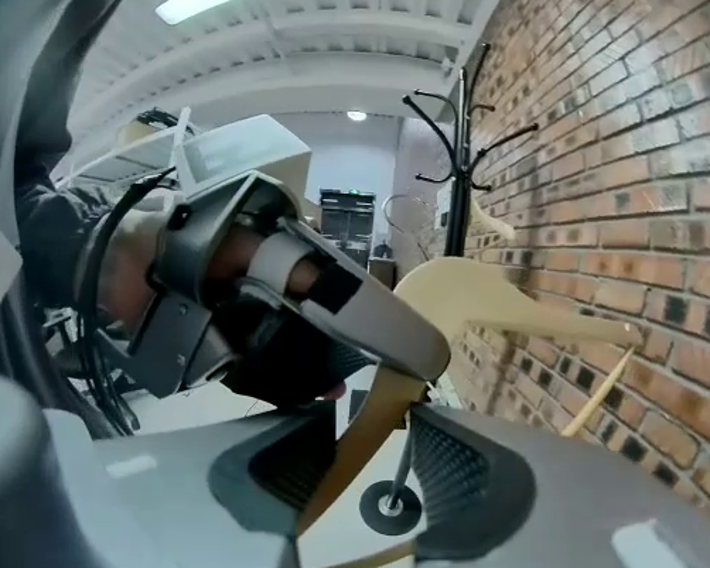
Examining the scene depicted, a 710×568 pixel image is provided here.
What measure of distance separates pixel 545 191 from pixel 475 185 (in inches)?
8.12

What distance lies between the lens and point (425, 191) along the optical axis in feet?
6.284

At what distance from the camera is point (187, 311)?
0.105 meters

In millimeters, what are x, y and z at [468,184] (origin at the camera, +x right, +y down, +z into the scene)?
(297, -269, 499)

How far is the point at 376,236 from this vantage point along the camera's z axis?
15.423ft

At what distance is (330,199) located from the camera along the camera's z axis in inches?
190.09

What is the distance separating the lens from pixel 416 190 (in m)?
2.298

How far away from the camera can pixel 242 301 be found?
0.118m

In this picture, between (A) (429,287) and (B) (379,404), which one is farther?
(A) (429,287)

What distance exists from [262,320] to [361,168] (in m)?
5.024

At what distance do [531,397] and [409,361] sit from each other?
23.78 inches

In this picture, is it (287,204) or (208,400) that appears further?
(208,400)

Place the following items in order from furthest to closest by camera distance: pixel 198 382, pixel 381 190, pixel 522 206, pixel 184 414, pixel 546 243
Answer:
pixel 381 190, pixel 184 414, pixel 522 206, pixel 546 243, pixel 198 382

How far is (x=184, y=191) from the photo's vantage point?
0.106 metres

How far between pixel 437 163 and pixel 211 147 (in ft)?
6.121

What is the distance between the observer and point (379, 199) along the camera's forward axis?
14.863 ft

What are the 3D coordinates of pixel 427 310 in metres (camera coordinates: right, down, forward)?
(0.047, 0.017, 0.133)
